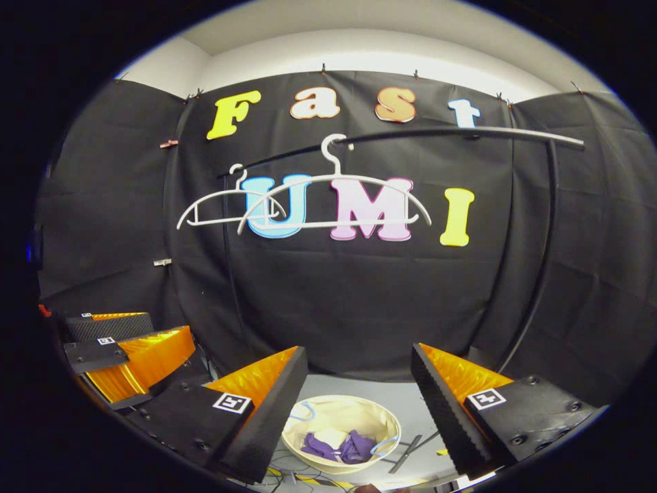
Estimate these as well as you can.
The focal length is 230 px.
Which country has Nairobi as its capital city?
Kenya

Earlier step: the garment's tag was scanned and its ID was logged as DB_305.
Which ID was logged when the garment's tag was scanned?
DB_305

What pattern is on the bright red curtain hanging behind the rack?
The curtain is black and plain, not red.

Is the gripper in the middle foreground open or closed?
The gripper is open, with a wide gap between its two fingers.

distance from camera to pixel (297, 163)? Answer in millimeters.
Around 877 millimetres.

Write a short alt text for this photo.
Fisheye view of robot gripper fingers facing a rack with hangers before a black backdrop with colourful letters.

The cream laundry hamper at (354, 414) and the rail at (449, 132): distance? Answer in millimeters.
Around 884 millimetres.

